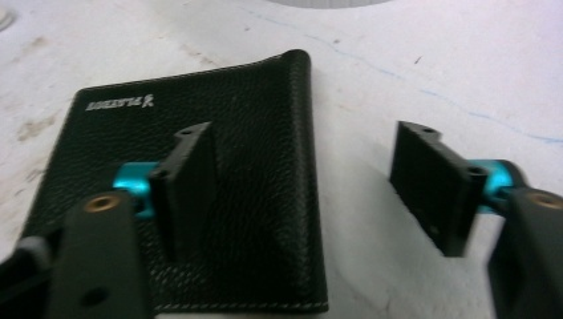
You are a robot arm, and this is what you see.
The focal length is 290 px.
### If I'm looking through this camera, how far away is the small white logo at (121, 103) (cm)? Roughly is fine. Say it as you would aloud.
Thirteen centimetres

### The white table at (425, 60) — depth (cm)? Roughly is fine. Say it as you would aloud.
Twelve centimetres

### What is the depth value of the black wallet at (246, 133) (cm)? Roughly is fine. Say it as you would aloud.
Ten centimetres

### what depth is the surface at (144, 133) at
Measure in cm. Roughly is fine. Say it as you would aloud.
Eleven centimetres

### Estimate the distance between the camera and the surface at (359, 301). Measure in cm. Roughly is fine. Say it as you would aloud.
Nine centimetres

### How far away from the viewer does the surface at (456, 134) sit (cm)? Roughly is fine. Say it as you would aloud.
Eleven centimetres

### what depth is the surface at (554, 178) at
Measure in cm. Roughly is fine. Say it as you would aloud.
Nine centimetres

